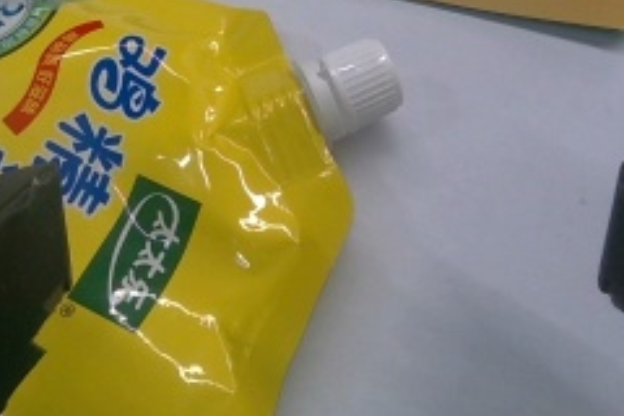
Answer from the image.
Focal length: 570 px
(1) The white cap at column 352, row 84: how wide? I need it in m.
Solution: 0.020 m.
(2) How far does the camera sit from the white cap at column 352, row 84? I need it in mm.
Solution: 130 mm.
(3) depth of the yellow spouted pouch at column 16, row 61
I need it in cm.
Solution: 15.1 cm.
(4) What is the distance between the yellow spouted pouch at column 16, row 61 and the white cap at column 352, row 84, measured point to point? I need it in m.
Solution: 0.090 m.
